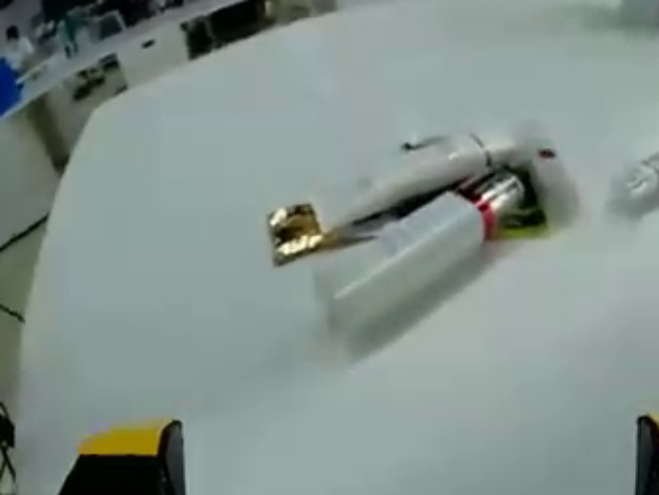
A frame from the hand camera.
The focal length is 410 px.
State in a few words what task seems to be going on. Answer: Picking up items from a table
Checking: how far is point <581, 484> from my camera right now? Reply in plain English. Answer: Roughly 159 mm.
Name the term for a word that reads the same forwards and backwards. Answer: A palindrome
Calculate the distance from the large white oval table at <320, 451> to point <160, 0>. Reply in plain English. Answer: Roughly 4541 mm in a straight line.
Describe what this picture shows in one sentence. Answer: A slightly blurry view from a gripper shows a small cluster of items, including a white cylindrical object and a shiny gold piece, on a white table in a cluttered room.
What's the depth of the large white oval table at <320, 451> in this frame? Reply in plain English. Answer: 215 mm.
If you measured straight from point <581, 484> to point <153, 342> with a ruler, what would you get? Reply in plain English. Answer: Estimated: 310 mm.
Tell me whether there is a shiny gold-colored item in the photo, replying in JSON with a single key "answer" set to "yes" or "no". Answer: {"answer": "yes"}
